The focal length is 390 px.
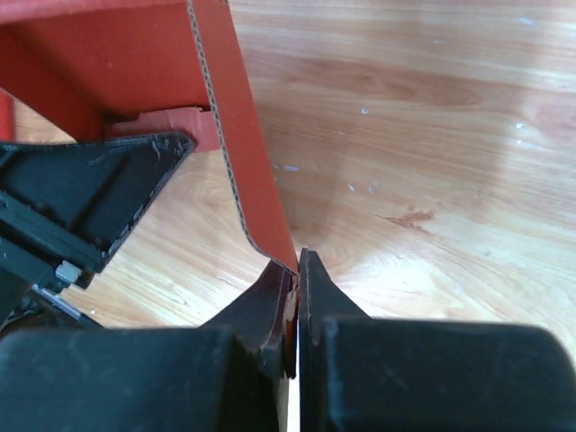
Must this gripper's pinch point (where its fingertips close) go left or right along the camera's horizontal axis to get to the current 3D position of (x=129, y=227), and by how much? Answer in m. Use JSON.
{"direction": "left", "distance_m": 0.079}

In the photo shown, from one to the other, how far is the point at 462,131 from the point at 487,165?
0.061ft

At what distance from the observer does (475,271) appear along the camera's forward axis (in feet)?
0.602

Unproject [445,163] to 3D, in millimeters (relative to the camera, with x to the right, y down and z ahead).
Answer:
(74, -24, 178)

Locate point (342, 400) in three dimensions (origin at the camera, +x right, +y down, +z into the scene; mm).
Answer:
(4, 15, 30)

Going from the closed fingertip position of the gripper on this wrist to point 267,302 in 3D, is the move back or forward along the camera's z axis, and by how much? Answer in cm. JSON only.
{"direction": "back", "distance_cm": 5.7}

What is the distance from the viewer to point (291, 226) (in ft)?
0.763

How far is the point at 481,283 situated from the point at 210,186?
6.77 inches

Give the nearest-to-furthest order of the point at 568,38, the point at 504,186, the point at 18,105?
the point at 568,38
the point at 504,186
the point at 18,105

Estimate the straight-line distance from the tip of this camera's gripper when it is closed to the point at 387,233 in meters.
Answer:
0.077

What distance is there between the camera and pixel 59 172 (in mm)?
187

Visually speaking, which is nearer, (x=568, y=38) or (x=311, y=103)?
(x=568, y=38)

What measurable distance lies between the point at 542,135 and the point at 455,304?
0.089m

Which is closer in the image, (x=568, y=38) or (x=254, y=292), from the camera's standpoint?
(x=254, y=292)

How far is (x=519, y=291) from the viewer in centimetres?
17.5

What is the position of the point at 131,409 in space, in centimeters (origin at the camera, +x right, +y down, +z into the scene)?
(-1.2, 1.5, 3.0)

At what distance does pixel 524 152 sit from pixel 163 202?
0.232 m

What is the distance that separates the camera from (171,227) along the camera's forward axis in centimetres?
29.1

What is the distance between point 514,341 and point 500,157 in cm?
15.5

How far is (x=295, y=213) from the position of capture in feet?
0.751

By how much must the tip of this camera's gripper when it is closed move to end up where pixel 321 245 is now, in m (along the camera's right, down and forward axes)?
(0.023, 0.000, 0.076)

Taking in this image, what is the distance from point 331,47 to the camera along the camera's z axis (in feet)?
0.629

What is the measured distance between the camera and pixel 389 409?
1.18 inches

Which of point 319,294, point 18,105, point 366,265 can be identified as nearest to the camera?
point 319,294

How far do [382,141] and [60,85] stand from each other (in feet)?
0.502

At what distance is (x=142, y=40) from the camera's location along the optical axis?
6.00 inches

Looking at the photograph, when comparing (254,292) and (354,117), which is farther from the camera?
(354,117)
